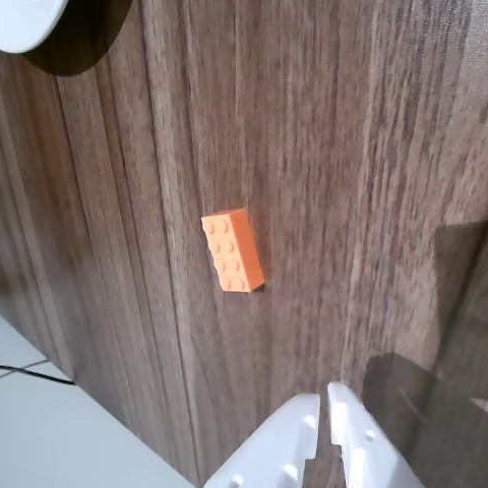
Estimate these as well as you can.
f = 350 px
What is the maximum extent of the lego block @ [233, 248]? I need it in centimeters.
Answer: Approximately 3.4cm.
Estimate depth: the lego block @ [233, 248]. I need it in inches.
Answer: 5.8in from the camera.
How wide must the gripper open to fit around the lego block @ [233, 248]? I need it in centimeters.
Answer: Something like 1.9cm.
